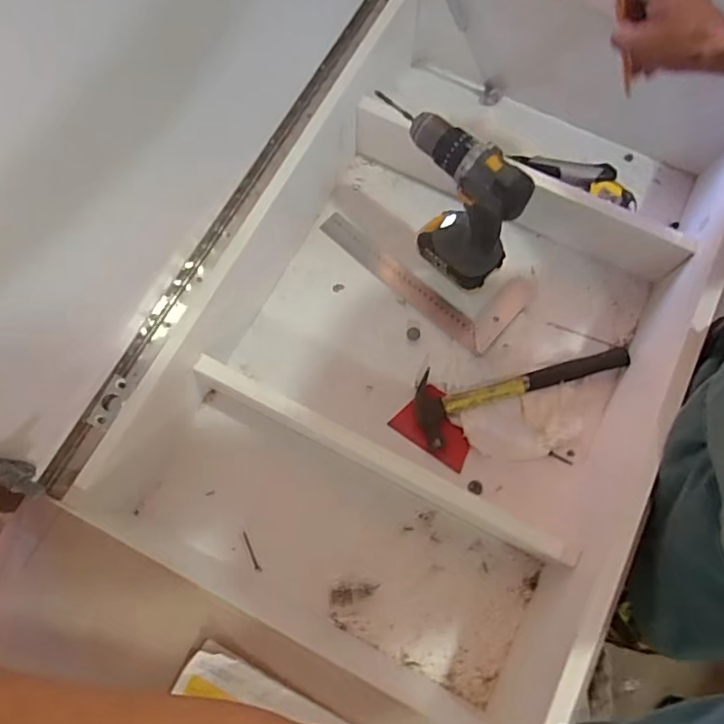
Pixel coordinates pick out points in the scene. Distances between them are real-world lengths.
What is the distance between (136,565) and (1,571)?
0.121m

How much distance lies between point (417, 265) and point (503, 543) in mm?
396

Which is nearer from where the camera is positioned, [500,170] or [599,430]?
[500,170]

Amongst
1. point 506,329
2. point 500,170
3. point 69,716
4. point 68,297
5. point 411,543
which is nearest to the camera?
point 69,716

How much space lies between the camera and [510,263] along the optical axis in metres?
0.808

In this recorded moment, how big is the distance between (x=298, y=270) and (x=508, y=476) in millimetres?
404

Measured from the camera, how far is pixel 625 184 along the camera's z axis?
83.5 centimetres

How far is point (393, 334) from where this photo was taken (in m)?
0.779

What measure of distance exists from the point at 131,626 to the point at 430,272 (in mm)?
564

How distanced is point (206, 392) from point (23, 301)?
33.2 cm

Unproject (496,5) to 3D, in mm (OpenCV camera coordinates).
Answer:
(177, -468, 734)

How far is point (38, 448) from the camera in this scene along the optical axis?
52.4 cm

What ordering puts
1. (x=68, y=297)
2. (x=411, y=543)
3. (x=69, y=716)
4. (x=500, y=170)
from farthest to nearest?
(x=411, y=543), (x=500, y=170), (x=68, y=297), (x=69, y=716)

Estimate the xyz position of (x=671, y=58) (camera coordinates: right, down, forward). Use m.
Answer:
(0.308, -0.302, 0.556)

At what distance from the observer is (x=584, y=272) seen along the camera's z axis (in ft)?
2.616

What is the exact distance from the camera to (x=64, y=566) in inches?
20.78

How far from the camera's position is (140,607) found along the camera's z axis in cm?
52.4

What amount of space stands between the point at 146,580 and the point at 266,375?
0.993 ft

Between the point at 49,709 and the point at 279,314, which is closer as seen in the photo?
the point at 49,709

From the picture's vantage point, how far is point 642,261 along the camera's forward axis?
30.93 inches

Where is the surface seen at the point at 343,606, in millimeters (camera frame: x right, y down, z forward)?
(-22, 297, 679)

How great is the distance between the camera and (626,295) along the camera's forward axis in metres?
0.791

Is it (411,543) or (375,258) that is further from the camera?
(375,258)
